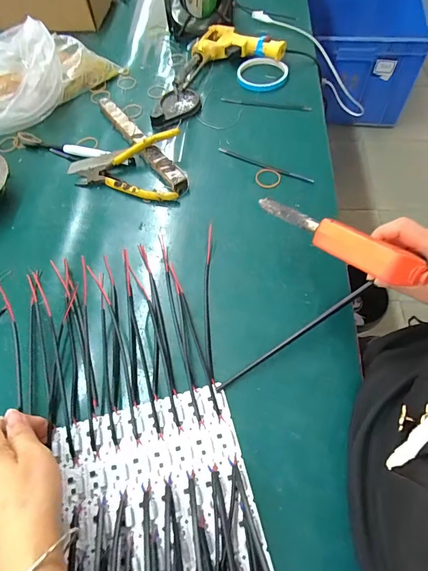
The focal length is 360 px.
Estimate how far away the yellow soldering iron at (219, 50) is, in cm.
59.7
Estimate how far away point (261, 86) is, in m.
0.591
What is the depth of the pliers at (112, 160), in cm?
49.3
